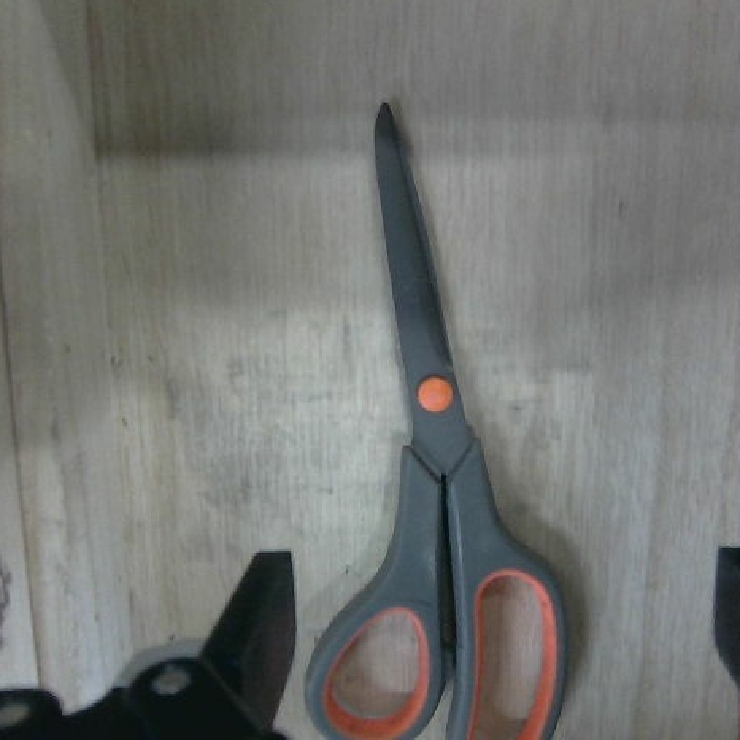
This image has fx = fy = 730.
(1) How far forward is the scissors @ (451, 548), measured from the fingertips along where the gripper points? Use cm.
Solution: Roughly 4.4cm.
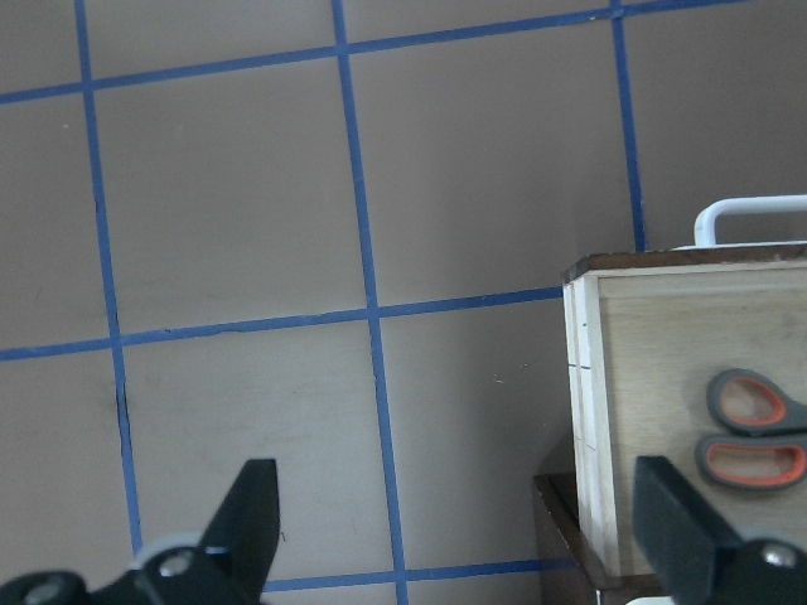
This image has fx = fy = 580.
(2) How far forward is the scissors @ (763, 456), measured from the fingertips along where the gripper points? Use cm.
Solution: Roughly 21.0cm.
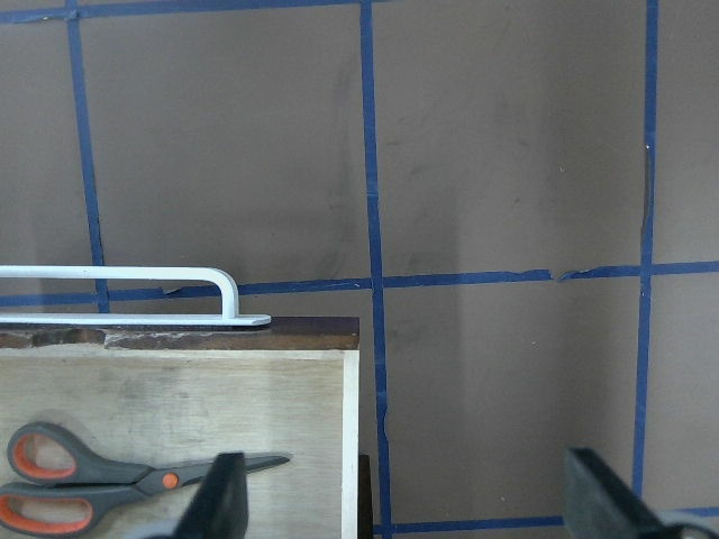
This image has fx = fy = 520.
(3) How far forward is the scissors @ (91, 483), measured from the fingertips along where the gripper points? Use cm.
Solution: Roughly 18.6cm.
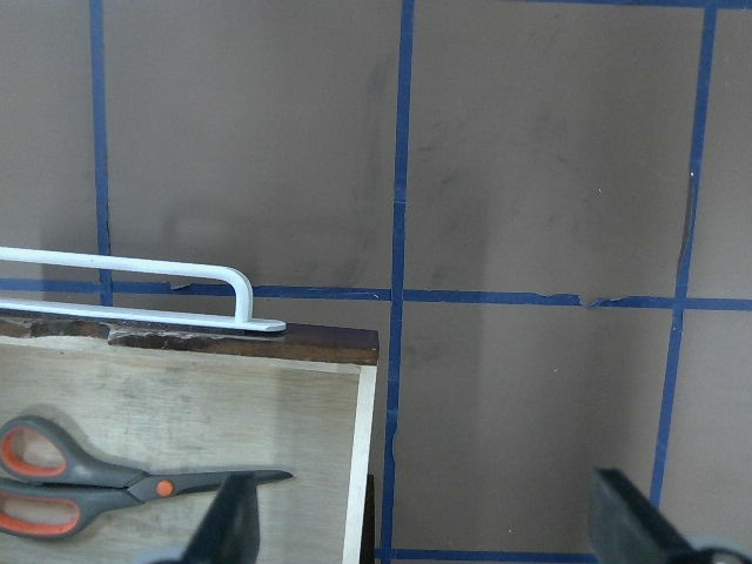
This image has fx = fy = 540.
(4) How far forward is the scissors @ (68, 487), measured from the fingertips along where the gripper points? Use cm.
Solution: Roughly 18.1cm.
